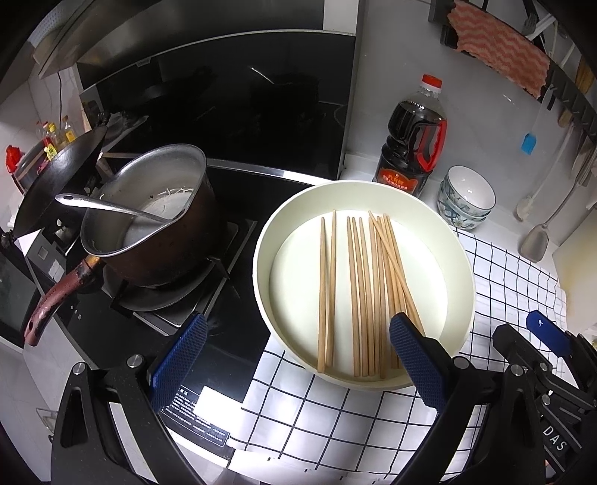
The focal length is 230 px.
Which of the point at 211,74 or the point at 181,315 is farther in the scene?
the point at 211,74

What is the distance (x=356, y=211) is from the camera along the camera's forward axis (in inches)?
14.61

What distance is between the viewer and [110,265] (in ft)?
0.635

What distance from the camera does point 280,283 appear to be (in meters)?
0.300

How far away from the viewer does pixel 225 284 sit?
1.058ft

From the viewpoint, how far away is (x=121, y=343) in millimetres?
258

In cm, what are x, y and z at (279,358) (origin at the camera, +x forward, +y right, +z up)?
(25.8, -2.4, -13.2)

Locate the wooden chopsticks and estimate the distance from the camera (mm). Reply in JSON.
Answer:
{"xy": [367, 294], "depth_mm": 291}

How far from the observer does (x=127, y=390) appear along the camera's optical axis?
0.152 feet

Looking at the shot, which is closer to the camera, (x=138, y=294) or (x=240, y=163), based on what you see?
(x=138, y=294)

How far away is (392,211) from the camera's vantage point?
0.356 m

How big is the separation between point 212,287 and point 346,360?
0.684ft

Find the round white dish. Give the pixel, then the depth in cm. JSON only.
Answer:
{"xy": [268, 238], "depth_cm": 28.7}

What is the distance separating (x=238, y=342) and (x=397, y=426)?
0.786ft

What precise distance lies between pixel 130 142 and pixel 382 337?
3.029ft

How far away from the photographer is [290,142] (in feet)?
1.309

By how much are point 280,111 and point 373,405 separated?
1.546 feet

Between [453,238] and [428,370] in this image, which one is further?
[453,238]

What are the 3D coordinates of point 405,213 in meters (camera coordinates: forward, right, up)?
(0.343, 0.175, 0.058)
